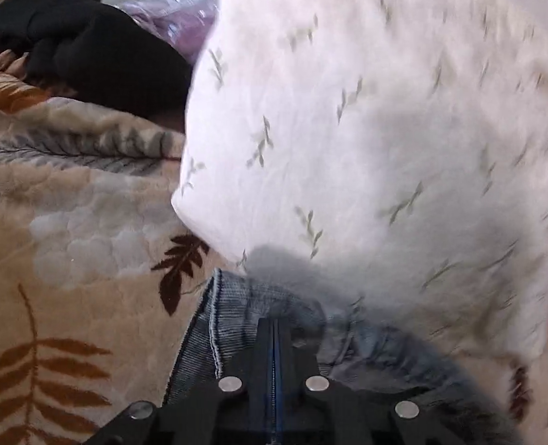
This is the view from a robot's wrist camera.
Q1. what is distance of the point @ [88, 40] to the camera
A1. 16.2 centimeters

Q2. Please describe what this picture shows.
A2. The picture shows a dark gripper over a blue denim item, beside a white pillow-like object with small green sprigs, on a beige leaf-patterned cover with a black cloth-like item in the background.

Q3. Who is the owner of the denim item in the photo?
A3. The photo does not reveal who owns the denim item.

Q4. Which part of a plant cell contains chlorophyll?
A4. Chlorophyll is contained in the chloroplasts of a plant cell.

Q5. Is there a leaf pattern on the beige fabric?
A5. Yes, the beige fabric bears a leaf pattern.

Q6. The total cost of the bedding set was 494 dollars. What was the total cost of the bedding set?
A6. 494 dollars

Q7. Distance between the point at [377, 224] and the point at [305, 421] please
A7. 10.6 centimeters

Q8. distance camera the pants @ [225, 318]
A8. 12.7 centimeters

